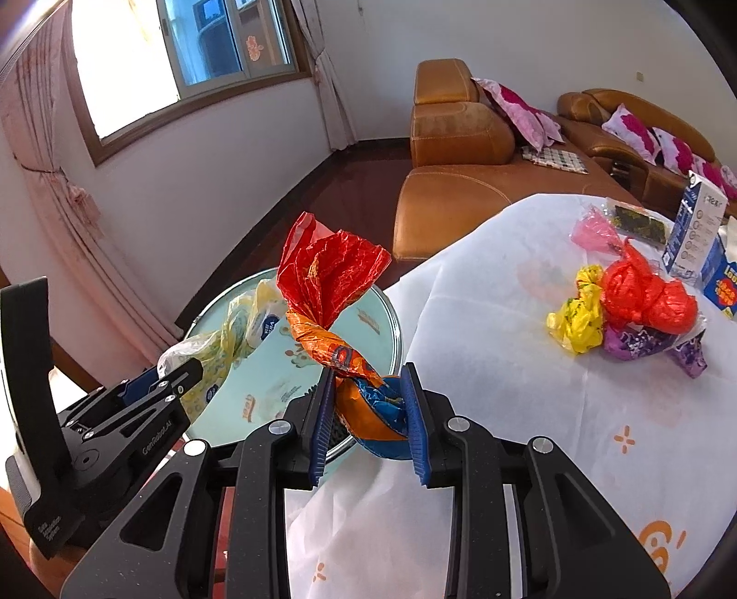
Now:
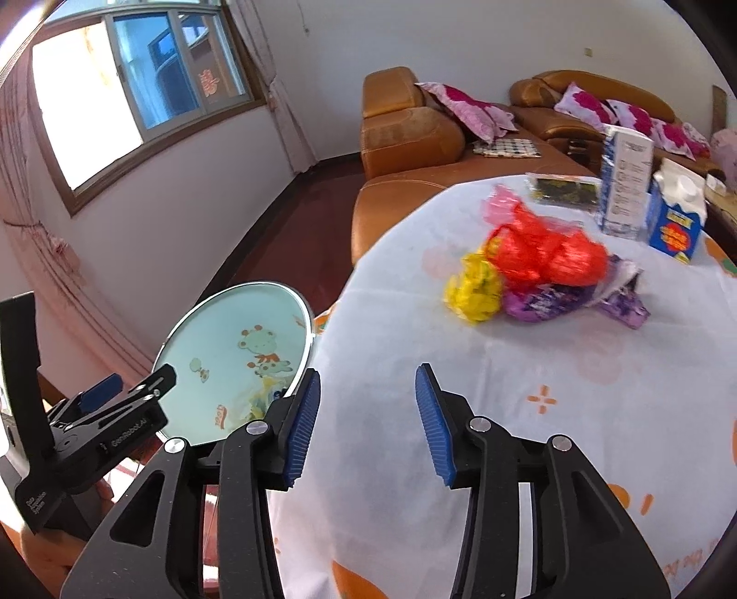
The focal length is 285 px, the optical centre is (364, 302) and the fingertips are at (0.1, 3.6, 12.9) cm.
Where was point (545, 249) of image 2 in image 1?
[650, 292]
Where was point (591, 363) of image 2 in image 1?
[660, 406]
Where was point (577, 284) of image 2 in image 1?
[669, 331]
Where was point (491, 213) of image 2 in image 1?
[581, 234]
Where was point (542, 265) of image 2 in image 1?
[645, 307]
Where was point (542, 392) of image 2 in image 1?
[625, 432]
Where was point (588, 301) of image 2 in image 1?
[668, 346]
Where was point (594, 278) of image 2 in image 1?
[684, 328]
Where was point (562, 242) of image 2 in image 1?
[663, 287]
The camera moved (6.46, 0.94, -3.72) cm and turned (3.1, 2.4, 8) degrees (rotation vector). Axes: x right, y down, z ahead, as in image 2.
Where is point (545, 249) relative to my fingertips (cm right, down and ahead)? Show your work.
Same point in image 1: (650, 292)
Lens distortion: too large to triangulate
Depth by eye: about 16.6 cm
Right of the camera: about 12.5 cm
Down from the camera: about -3.6 cm
From the fingertips = (right, down, depth) - fingertips = (12.5, -3.6, 16.6) - (0.1, 3.6, 12.9) = (12.4, -7.2, 3.7) cm
Between the fingers? no
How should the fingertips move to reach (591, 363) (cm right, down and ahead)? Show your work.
Same point in image 1: (660, 406)
Lens distortion: too large to triangulate
Depth by eye: about 15.5 cm
Right of the camera: about 16.5 cm
Down from the camera: about 4.4 cm
From the fingertips = (right, down, depth) - fingertips = (16.5, 4.4, 15.5) - (0.1, 3.6, 12.9) = (16.4, 0.8, 2.6) cm
Between the fingers? no
